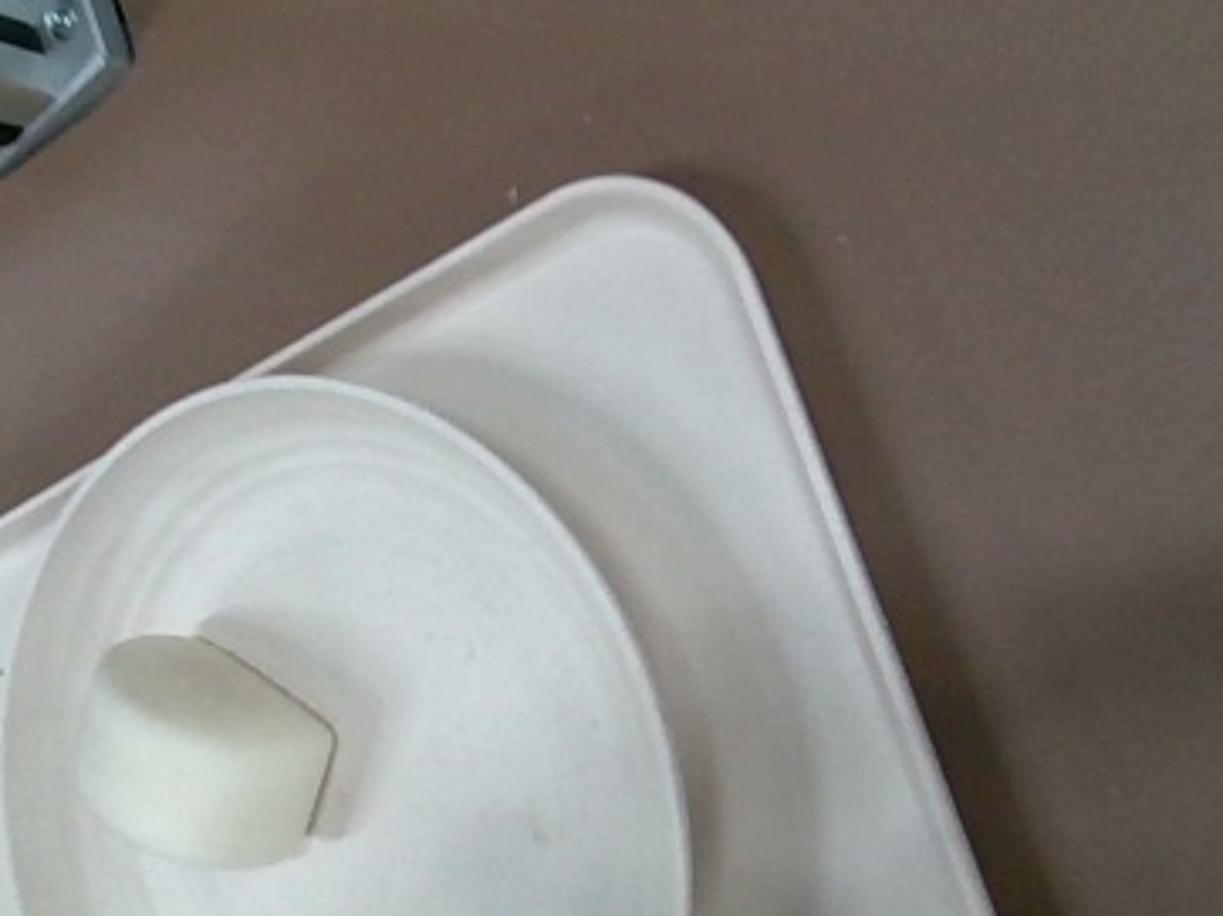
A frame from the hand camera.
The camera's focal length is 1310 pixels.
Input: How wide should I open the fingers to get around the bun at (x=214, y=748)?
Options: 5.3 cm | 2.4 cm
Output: 5.3 cm
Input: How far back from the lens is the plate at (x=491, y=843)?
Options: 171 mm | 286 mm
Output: 286 mm
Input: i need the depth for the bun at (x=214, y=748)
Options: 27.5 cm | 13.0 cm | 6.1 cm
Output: 27.5 cm
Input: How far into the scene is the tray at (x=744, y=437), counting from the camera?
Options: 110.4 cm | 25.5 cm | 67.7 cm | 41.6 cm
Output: 25.5 cm
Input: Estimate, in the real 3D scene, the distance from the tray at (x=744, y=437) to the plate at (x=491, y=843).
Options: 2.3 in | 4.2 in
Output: 4.2 in
